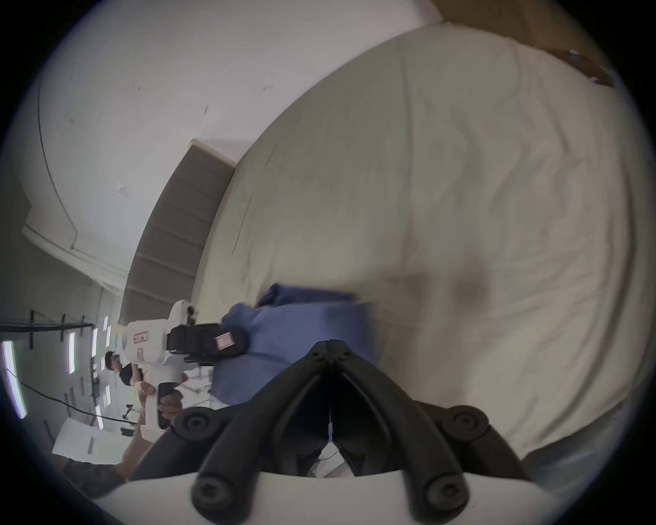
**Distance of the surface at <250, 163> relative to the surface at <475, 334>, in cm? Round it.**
roughly 99 centimeters

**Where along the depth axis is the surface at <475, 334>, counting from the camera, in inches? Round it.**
I'd say 5 inches.

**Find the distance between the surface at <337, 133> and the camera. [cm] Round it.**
The surface at <337, 133> sits about 35 centimeters away.

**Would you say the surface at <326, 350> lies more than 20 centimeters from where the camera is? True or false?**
false

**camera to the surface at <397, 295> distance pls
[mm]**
It's 176 millimeters away.

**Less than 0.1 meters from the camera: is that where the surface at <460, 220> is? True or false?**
false

